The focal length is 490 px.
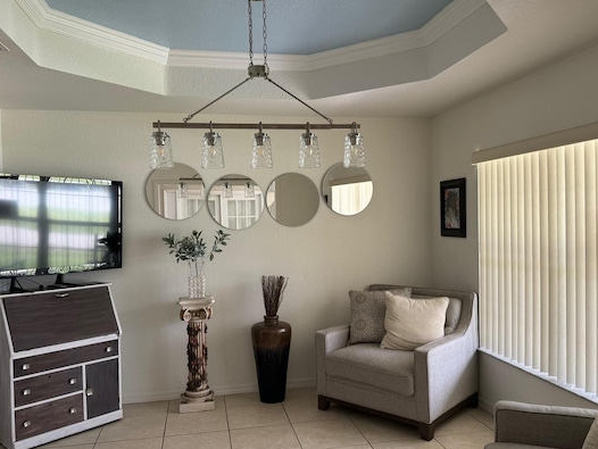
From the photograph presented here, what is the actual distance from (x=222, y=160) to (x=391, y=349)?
2.06 metres

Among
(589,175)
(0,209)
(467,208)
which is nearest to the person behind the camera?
(589,175)

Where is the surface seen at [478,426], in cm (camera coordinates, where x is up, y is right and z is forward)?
(-146, 129, 350)

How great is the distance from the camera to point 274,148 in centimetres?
431

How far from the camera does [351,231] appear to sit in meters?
4.48

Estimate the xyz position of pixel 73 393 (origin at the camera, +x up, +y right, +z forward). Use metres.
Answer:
(-1.19, -1.58, 3.41)

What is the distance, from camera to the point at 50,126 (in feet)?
12.9

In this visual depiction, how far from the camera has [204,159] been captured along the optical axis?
241 cm

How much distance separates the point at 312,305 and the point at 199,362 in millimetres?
1105

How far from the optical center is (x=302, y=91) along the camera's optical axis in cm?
375

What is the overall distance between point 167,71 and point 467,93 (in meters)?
2.24

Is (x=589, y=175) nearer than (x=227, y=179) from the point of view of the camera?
Yes

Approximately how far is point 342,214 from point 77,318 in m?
2.33

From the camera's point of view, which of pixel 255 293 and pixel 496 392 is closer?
pixel 496 392

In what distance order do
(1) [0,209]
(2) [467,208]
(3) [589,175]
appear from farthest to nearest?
(2) [467,208]
(1) [0,209]
(3) [589,175]

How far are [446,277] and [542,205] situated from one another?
1399mm

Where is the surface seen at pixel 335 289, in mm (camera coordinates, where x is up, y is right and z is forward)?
(-591, 337, 4448)

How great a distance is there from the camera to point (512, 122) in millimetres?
3379

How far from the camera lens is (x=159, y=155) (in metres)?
2.36

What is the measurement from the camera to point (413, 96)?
148 inches

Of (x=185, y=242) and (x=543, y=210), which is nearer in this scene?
(x=543, y=210)

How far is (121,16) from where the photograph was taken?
296cm

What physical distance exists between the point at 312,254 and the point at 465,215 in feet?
4.45
